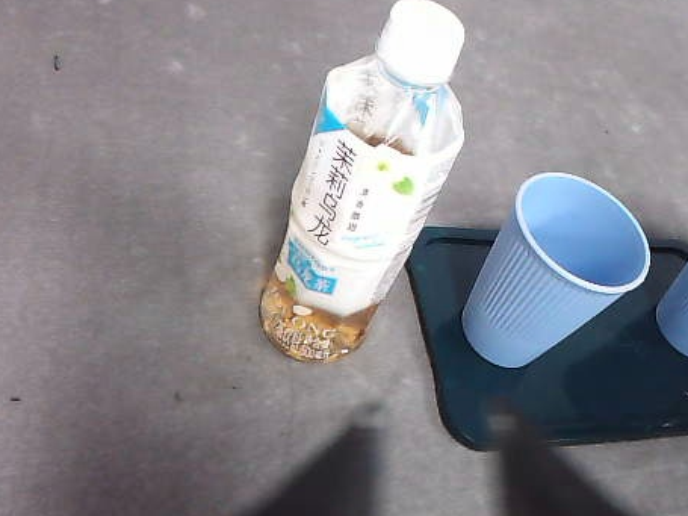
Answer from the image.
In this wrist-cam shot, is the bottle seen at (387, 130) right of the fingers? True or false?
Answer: false
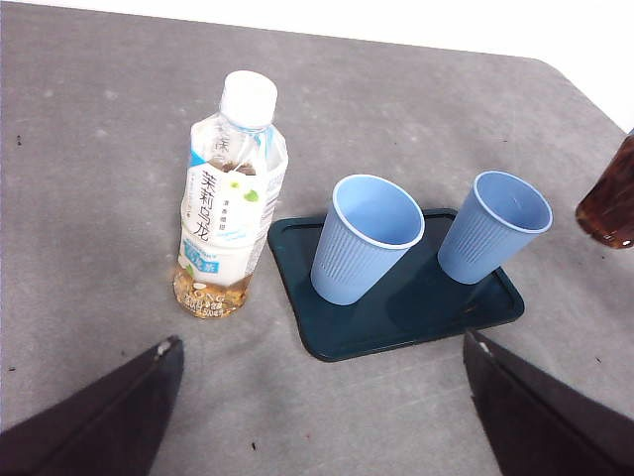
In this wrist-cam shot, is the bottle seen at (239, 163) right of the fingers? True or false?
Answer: false
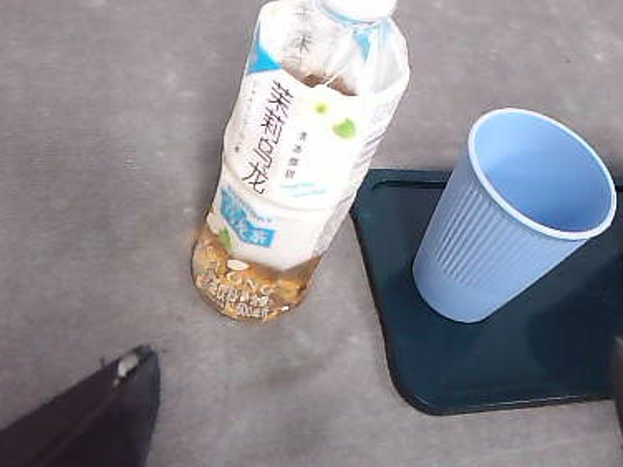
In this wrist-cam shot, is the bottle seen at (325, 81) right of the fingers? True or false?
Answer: false
